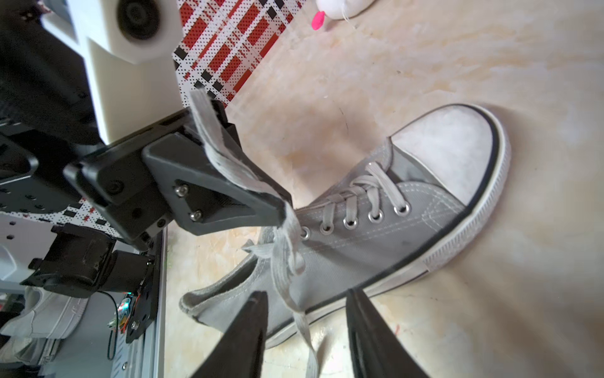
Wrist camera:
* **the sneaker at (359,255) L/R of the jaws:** right
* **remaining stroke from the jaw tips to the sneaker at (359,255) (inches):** 1.7
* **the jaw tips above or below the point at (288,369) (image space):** above
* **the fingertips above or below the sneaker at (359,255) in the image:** below
